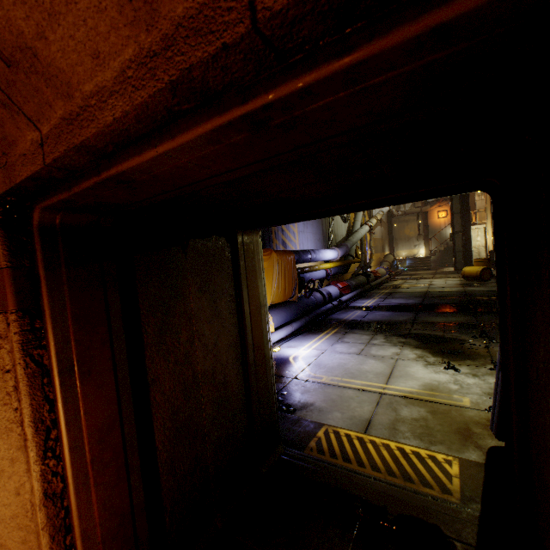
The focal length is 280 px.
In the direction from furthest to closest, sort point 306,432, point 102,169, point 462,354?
point 462,354 > point 306,432 > point 102,169

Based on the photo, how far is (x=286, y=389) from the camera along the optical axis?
451cm

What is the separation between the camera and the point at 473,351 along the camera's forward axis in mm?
5387

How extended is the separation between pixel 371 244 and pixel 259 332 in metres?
20.7

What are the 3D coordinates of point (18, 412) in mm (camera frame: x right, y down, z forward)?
(-1203, 647, 1290)

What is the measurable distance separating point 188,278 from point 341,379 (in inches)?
143

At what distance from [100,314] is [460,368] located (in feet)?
17.7

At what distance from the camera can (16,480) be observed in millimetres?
1302

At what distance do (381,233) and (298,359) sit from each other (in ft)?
79.4

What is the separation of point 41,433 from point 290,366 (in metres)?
4.54

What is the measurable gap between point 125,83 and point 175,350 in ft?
5.46

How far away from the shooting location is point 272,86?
22.1 inches

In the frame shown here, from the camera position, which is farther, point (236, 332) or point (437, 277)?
point (437, 277)

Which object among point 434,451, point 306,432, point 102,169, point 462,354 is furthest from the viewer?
point 462,354

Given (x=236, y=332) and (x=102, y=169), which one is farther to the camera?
(x=236, y=332)

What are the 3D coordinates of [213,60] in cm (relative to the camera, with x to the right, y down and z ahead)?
(-11, -40, 51)

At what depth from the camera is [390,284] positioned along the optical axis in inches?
666

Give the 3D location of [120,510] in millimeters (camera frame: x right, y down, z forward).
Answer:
(-855, 1308, 1524)

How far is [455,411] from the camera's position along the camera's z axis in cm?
350

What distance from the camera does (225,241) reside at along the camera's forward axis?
2438mm

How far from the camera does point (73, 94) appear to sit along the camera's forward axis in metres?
0.75

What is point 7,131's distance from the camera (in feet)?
3.11
